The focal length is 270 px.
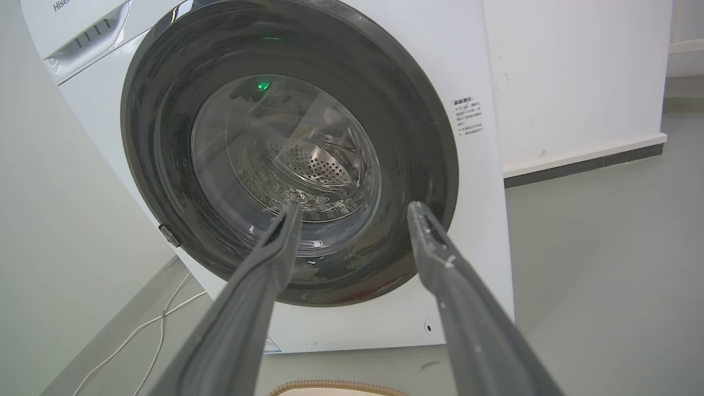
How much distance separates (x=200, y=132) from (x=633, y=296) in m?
0.885

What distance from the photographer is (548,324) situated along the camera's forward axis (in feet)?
1.827

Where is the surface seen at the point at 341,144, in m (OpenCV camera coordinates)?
(-0.013, -0.077, 0.413)

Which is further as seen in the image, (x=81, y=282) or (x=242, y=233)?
(x=81, y=282)

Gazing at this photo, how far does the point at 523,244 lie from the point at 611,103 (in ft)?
1.689

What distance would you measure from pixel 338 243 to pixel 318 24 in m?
0.324

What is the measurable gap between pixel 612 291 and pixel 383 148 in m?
0.626

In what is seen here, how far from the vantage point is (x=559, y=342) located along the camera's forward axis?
520 mm

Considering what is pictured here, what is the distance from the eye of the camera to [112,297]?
1058 millimetres

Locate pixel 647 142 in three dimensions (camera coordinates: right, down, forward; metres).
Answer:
(0.956, -0.170, 0.824)

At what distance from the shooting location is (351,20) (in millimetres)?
263

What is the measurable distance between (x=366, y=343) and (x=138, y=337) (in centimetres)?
94.3

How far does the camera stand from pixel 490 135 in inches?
13.44

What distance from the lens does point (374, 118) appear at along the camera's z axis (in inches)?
13.15

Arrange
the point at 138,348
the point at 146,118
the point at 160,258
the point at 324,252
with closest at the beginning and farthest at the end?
the point at 146,118
the point at 324,252
the point at 138,348
the point at 160,258

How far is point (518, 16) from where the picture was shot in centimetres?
71.5

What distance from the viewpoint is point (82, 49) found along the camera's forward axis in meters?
0.385

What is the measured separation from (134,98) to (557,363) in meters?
0.824

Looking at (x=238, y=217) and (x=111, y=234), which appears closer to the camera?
(x=238, y=217)

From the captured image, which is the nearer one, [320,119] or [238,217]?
[320,119]

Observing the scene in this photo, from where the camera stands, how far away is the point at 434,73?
12.47 inches

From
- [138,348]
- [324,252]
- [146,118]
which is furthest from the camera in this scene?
[138,348]

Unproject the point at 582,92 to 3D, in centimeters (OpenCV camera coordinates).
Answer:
(69.8, -30.7, 78.6)
